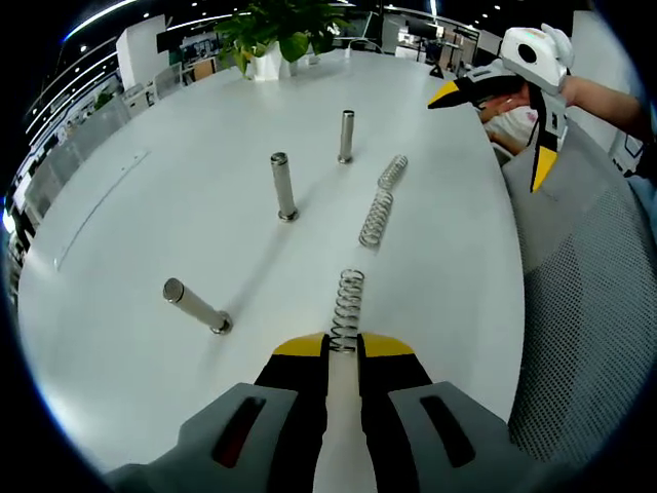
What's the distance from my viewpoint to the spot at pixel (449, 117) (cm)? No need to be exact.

roughly 36 cm

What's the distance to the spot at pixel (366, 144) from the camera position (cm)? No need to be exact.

roughly 26 cm

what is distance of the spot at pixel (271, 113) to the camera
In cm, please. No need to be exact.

roughly 32 cm

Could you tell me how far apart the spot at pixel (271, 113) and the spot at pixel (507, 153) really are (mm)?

roughly 939 mm

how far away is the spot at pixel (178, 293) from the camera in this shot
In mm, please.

roughly 77 mm

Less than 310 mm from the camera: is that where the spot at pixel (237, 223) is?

yes

